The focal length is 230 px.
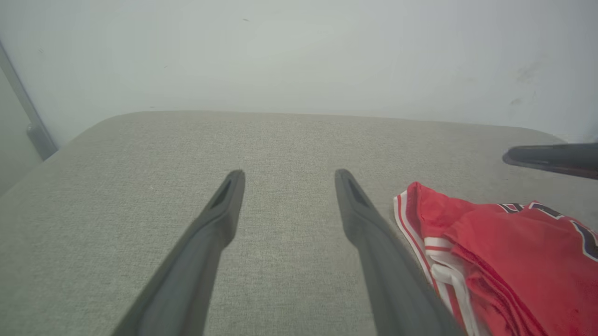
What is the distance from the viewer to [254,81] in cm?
61.9

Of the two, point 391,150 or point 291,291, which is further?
point 391,150

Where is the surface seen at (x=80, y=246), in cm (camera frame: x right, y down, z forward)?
(-20.9, 8.3, 20.9)

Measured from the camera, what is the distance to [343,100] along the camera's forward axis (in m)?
0.667

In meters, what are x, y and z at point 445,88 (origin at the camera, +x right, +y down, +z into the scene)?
(0.440, -0.213, 0.671)

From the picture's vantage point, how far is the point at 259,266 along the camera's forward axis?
207 millimetres

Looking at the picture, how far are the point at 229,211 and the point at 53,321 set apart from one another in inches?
8.09

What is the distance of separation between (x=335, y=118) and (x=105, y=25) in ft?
1.917

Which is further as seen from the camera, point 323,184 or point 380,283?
point 323,184

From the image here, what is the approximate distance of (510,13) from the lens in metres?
0.565

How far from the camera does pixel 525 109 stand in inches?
28.78

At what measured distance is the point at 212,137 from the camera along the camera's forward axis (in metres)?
0.379

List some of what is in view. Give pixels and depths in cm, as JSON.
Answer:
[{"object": "garment", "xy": [491, 252], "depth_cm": 18.6}]

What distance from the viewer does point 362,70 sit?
62.3 centimetres

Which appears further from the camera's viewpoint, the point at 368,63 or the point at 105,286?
the point at 368,63

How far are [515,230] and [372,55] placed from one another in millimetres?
532

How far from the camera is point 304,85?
24.99 inches

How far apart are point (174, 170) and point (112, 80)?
493 millimetres
